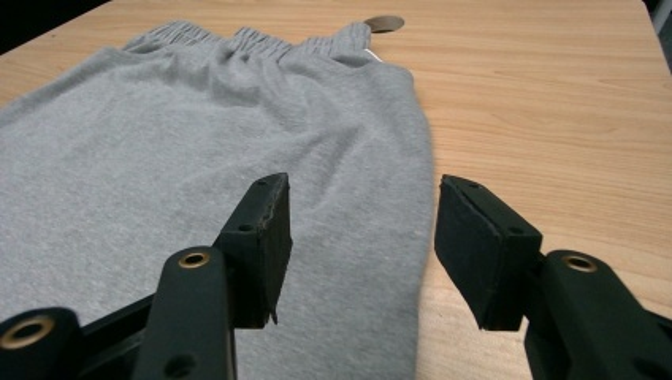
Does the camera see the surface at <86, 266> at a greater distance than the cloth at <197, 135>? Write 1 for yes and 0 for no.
0

